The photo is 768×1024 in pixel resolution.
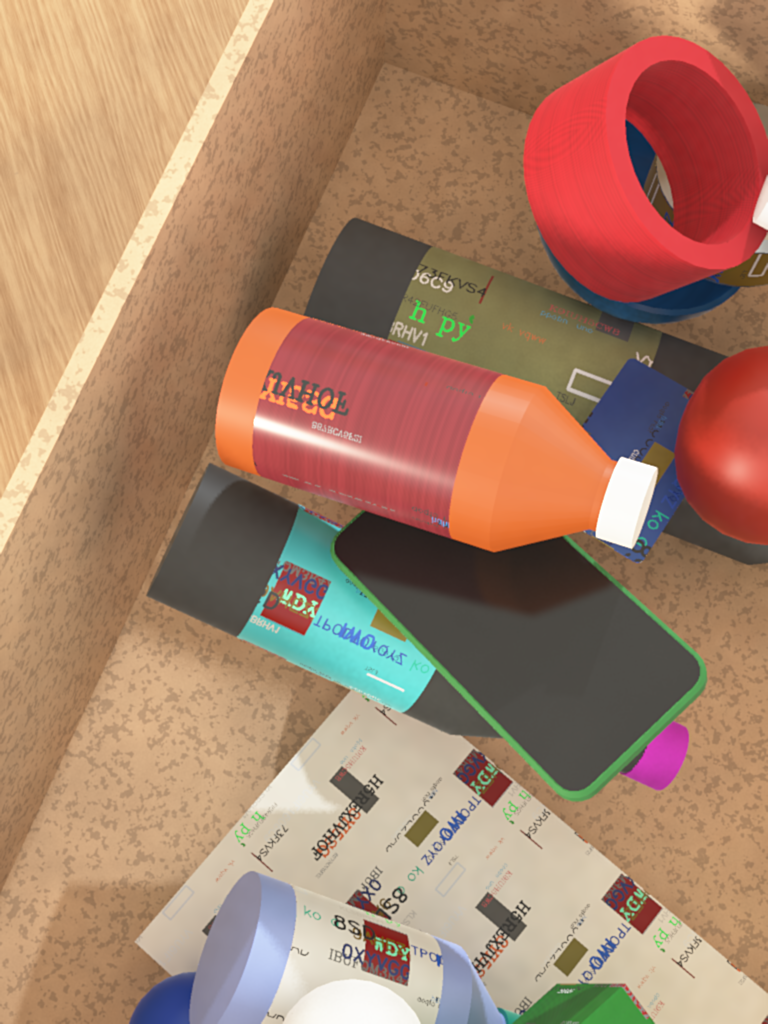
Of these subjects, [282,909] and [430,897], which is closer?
[282,909]

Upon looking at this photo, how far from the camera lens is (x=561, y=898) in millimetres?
664

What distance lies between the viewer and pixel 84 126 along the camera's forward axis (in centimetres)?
79.5

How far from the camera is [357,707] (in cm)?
68.7

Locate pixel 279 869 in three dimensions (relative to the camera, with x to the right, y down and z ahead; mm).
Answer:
(-47, 160, 665)

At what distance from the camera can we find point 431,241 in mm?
776

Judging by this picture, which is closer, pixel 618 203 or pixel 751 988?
pixel 618 203

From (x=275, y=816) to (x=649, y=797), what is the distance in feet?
0.577

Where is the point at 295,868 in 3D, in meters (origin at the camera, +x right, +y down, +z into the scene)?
(-0.040, 0.160, 0.666)

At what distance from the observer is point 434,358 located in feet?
1.760

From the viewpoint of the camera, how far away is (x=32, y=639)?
576 mm

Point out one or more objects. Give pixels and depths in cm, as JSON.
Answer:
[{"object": "phone", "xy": [531, 644], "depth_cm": 54.2}]

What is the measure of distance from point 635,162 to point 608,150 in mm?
172

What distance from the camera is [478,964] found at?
0.656 metres

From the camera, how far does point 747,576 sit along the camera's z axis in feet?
2.391

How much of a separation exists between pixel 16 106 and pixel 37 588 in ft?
1.151

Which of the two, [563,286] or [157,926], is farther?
[563,286]

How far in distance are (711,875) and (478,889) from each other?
11.2 centimetres
